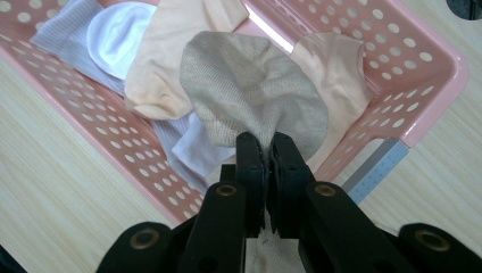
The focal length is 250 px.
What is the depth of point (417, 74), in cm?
18.7
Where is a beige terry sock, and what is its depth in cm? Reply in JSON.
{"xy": [156, 97], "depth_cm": 22.7}
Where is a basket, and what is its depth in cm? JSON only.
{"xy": [414, 65], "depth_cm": 18.5}
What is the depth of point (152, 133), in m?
0.247
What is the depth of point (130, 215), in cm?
25.4
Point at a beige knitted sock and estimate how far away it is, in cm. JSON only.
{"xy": [240, 75], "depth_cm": 13.3}
